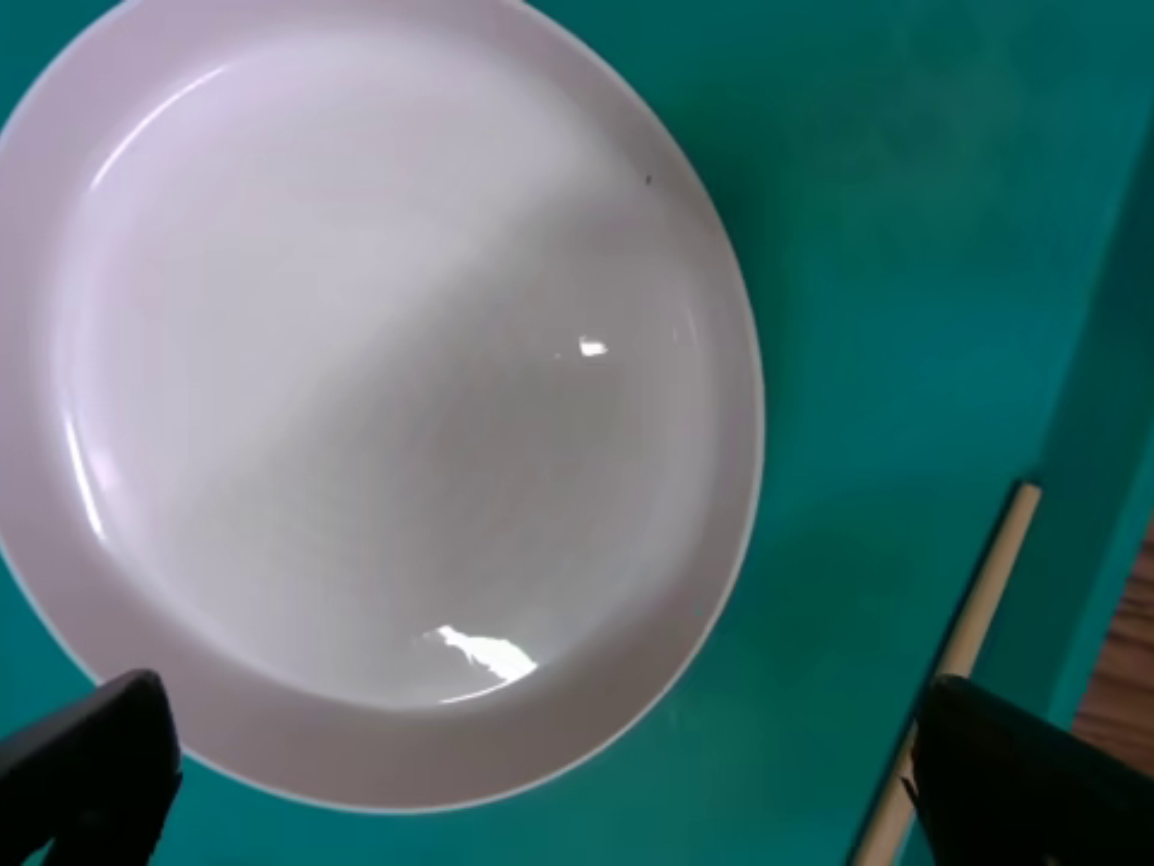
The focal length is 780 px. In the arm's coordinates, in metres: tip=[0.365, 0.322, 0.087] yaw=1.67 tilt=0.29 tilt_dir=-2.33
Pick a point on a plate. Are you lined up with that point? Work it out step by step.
Plate: pixel (357, 383)
Spot straight below the gripper: (617, 503)
Error right in the image ≈ -0.062 m
Error up in the image ≈ 0.026 m
Image right, in the arm's axes = (cos(yaw), sin(yaw)) = (cos(1.67), sin(1.67)) = (-0.099, 0.995)
Image up, in the arm's axes = (-sin(yaw), cos(yaw)) = (-0.995, -0.099)
Move = error right × image right + error up × image up = -0.062 × (-0.099, 0.995) + 0.026 × (-0.995, -0.099) = (-0.020, -0.064) m
Goal = tip + move = (0.365, 0.322) + (-0.020, -0.064) = (0.345, 0.258) m
Distance to move = √((-0.020)² + (-0.064)²) = 0.067 m
Lined up (within 0.02 m)? 0.067 ≥ 0.02, so no
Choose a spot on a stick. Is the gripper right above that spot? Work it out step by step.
Stick: pixel (972, 638)
Spot straight below the gripper: (617, 503)
Error right in the image ≈ 0.078 m
Error up in the image ≈ -0.024 m
Image right, in the arm's axes = (cos(yaw), sin(yaw)) = (cos(1.67), sin(1.67)) = (-0.099, 0.995)
Image up, in the arm's axes = (-sin(yaw), cos(yaw)) = (-0.995, -0.099)
Move = error right × image right + error up × image up = 0.078 × (-0.099, 0.995) + (-0.024) × (-0.995, -0.099) = (0.016, 0.080) m
Goal = tip + move = (0.365, 0.322) + (0.016, 0.080) = (0.381, 0.402) m
Distance to move = √(0.016² + 0.080²) = 0.082 m
Lined up (within 0.02 m)? 0.082 ≥ 0.02, so no
